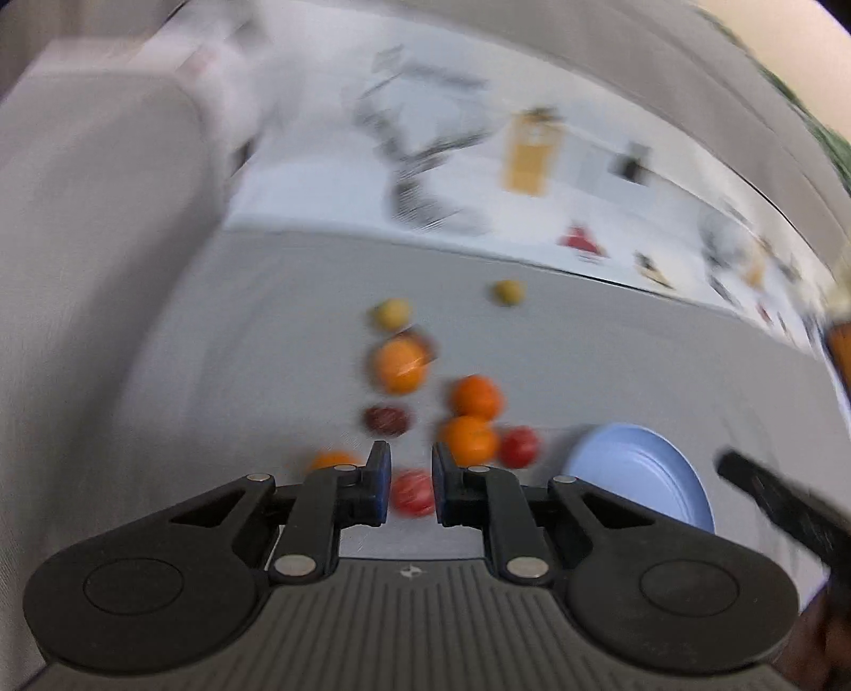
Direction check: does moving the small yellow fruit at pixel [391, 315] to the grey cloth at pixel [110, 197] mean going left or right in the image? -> left
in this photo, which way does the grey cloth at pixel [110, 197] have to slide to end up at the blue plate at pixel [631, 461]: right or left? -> right
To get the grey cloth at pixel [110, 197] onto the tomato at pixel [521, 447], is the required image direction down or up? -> down
